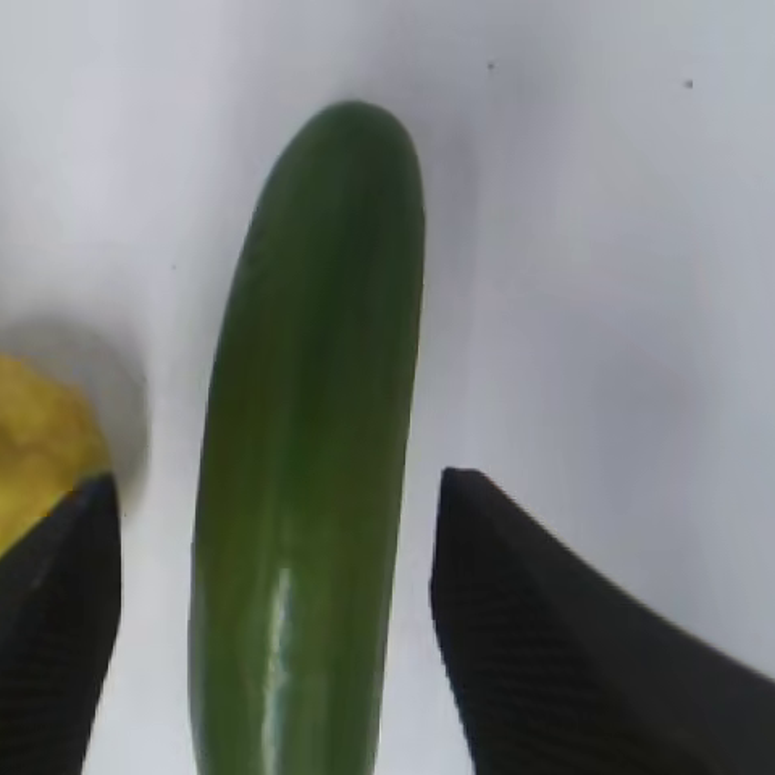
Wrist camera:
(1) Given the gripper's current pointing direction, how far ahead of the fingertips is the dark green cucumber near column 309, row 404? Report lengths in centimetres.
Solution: 5.1 centimetres.
